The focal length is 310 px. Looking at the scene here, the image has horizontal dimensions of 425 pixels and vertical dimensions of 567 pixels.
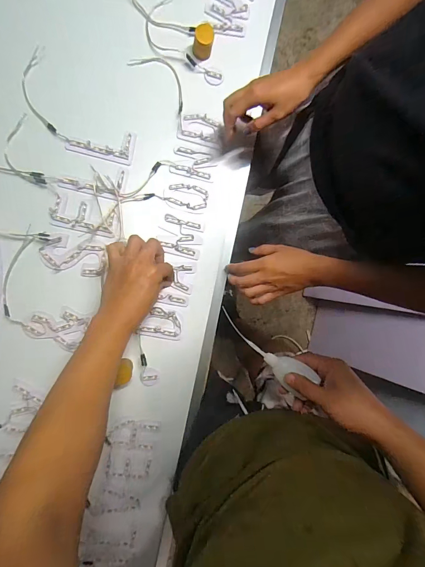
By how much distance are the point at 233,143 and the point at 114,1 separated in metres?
0.32

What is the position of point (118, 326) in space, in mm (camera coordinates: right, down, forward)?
(-124, 56, 411)

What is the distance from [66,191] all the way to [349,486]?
58.1 cm

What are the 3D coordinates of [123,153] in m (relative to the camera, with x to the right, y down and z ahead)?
(-0.154, -0.225, 0.542)

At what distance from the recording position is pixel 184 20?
559mm

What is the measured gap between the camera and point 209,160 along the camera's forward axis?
56.7 centimetres

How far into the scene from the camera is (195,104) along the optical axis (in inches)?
21.95

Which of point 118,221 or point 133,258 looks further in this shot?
point 118,221

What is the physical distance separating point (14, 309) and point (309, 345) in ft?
3.91

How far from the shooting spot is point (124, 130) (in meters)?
0.54

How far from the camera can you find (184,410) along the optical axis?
0.56 m

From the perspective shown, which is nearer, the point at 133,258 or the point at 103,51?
the point at 133,258

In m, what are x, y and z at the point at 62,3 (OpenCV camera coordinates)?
(-0.254, -0.474, 0.529)

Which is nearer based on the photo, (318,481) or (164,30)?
(318,481)

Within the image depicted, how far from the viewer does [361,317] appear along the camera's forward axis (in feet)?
4.01

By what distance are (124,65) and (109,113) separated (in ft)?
0.30

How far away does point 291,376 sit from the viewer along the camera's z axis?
42.9cm

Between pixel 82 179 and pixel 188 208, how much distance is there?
18.5 cm

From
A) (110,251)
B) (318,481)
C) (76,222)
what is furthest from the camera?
(76,222)

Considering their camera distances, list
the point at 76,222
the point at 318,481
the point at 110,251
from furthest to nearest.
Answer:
the point at 76,222, the point at 110,251, the point at 318,481

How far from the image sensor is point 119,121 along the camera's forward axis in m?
0.54

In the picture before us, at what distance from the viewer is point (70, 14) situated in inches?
21.05

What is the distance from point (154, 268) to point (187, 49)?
0.41 m
